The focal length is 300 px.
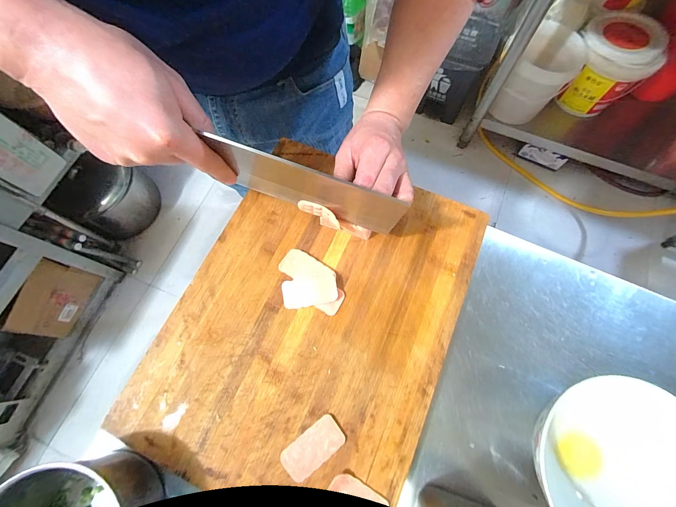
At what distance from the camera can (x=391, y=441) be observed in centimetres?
30.2

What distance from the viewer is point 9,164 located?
2.550ft

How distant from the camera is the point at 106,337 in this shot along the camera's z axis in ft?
3.755

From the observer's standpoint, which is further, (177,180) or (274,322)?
(177,180)

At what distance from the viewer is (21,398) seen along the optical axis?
968 mm

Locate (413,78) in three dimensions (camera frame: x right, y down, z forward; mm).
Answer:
(90, -207, 355)

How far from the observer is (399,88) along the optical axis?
0.360 meters

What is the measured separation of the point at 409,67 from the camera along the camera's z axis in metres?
0.349

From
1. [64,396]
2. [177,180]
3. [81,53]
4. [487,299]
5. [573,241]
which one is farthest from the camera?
[177,180]

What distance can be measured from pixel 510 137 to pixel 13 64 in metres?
1.616

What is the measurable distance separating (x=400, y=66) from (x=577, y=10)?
4.043 ft

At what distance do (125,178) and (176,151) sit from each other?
1.133m

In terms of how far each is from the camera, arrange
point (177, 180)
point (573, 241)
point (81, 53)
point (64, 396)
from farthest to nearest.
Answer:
point (177, 180) → point (573, 241) → point (64, 396) → point (81, 53)

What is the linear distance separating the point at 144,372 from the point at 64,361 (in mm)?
1125

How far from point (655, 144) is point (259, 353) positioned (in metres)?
1.965

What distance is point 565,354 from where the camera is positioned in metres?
0.349

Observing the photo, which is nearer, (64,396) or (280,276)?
(280,276)

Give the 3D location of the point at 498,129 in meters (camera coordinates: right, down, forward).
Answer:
(0.751, -0.582, 1.409)

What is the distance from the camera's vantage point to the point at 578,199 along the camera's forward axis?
54.36 inches

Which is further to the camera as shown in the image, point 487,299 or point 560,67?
point 560,67

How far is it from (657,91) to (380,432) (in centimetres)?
176.8

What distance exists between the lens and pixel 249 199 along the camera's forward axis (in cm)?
39.2

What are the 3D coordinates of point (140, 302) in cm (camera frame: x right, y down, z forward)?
(-78.2, 19.4, 118.9)
